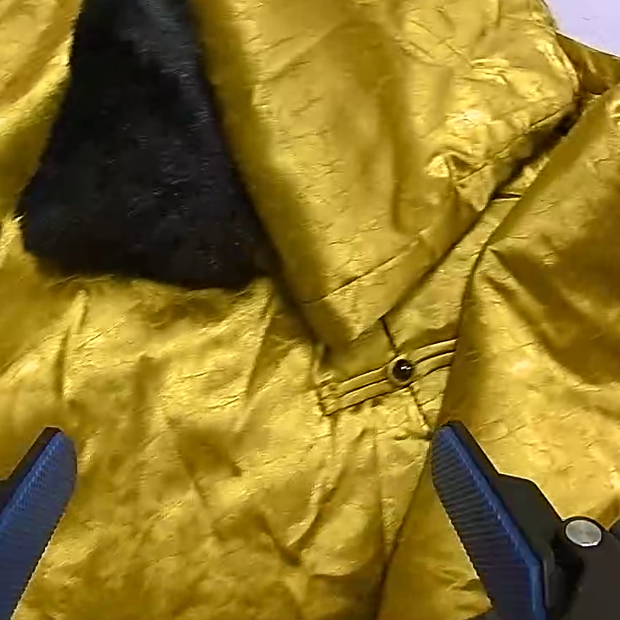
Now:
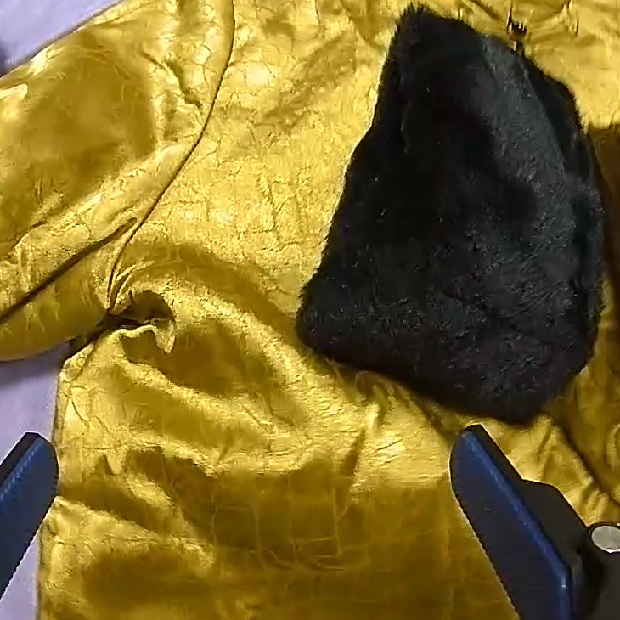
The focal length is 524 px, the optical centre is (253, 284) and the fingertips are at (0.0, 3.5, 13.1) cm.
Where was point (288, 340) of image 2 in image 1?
[24, 273]
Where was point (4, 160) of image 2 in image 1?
out of view
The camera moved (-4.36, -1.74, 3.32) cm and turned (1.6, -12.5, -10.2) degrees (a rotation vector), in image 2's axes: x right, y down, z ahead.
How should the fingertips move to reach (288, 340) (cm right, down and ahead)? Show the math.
Match in image 1: (24, 273)
Lens distortion: too large to triangulate
Depth ≈ 18.0 cm
Right of the camera = (x − centre x) × depth ÷ focal length = (288 − 253) × 18.0 ÷ 524 = 1.2 cm
Down from the camera = (y − centre y) × depth ÷ focal length = (340 − 284) × 18.0 ÷ 524 = 1.9 cm
From the fingertips = (right, down, depth) − fingertips = (1.2, 1.9, 18.0) − (0.0, 3.5, 13.1) = (1.2, -1.6, 4.9) cm
If I closed now, would that point be between the fingertips? no
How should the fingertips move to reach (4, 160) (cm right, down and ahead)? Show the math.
Match in image 1: out of view, so can't triangulate
Depth ≈ 18.5 cm
Right of the camera ≈ -9.8 cm
Down from the camera ≈ -4.9 cm
From the fingertips = (right, down, depth) − fingertips = (-9.8, -4.9, 18.5) − (0.0, 3.5, 13.1) = (-9.8, -8.4, 5.4) cm
If I closed now, would that point be between the fingertips? no
